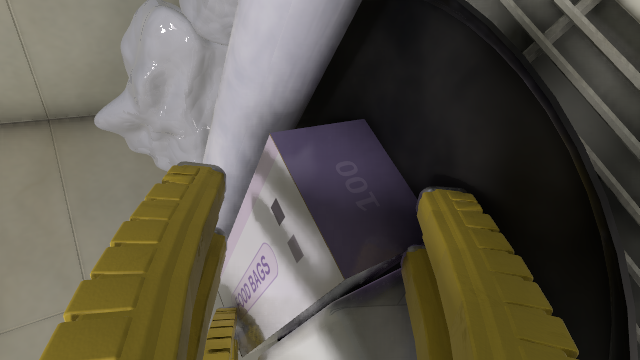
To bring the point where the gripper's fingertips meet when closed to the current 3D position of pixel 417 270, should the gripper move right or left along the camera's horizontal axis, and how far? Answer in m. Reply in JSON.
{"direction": "right", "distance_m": 0.040}

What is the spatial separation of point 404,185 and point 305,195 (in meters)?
0.056

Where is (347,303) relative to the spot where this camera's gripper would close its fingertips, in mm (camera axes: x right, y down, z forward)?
(12, 33, 0)

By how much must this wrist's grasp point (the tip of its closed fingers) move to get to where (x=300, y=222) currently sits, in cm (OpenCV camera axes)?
(-0.8, 0.0, 0.9)

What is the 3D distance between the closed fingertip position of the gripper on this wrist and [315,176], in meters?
0.024

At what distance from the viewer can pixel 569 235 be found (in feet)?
0.394

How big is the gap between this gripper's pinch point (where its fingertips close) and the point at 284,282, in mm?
55

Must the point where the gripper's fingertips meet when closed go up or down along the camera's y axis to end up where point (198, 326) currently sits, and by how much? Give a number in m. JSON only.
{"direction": "down", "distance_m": 0.026}

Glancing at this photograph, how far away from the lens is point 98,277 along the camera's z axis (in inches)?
3.09

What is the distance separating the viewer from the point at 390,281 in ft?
0.522

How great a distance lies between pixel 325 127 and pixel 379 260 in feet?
0.237

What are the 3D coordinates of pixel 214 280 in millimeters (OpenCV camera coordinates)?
(-38, 37, 126)

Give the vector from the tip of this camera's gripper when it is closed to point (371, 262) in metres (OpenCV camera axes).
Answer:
(0.022, 0.015, -0.003)

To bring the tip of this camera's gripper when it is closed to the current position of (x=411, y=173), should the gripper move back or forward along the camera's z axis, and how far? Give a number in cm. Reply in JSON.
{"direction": "forward", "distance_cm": 2.8}

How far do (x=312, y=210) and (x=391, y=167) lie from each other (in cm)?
5.6

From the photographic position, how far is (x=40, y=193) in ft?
1.208

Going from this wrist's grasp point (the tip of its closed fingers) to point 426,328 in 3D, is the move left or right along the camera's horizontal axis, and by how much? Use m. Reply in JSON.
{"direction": "right", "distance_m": 0.036}

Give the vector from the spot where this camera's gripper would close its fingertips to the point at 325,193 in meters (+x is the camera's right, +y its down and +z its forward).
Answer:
(0.003, -0.013, 0.008)

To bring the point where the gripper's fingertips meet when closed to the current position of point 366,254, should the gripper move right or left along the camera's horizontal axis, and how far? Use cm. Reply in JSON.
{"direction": "right", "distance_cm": 2.0}

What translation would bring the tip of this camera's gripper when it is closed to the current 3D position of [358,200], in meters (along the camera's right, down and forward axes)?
(0.018, -0.010, 0.012)
